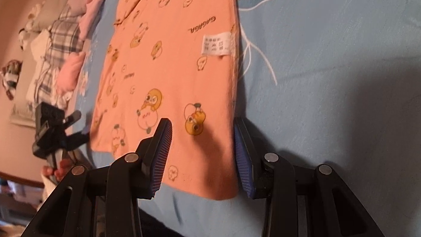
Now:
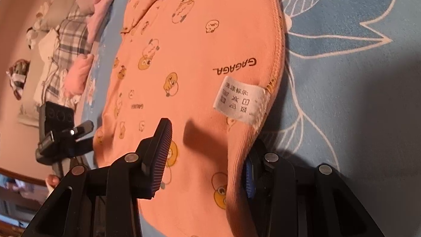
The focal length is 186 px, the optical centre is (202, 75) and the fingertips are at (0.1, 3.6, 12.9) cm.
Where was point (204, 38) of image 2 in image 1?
[182, 12]
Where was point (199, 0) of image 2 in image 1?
out of view
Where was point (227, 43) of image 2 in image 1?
[198, 11]
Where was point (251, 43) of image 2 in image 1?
[212, 8]
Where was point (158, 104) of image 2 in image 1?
[146, 68]
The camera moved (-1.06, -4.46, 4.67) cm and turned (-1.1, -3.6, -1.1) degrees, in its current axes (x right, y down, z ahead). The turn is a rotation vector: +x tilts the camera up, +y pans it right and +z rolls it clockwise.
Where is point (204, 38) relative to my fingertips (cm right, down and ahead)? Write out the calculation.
In image 1: (182, 12)
Lens distortion: too large to triangulate
Depth by eye ≈ 15.4 cm
Right of the camera = (x − centre x) × depth ÷ focal length = (204 − 202) × 15.4 ÷ 186 = 0.2 cm
Down from the camera = (y − centre y) × depth ÷ focal length = (38 − 75) × 15.4 ÷ 186 = -3.1 cm
Offset = (right, down, depth) − fingertips = (0.2, -3.1, 15.4) − (0.1, 3.6, 12.9) = (0.1, -6.7, 2.5) cm
Would the fingertips close on that exact spot? no
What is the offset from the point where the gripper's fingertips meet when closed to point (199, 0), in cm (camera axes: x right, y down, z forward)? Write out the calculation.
In image 1: out of view, so can't triangulate
Depth by eye ≈ 18.0 cm
Right of the camera ≈ -0.3 cm
Down from the camera ≈ -7.8 cm
Offset = (right, down, depth) − fingertips = (-0.3, -7.8, 18.0) − (0.1, 3.6, 12.9) = (-0.4, -11.4, 5.1) cm
Would the fingertips close on that exact spot? no
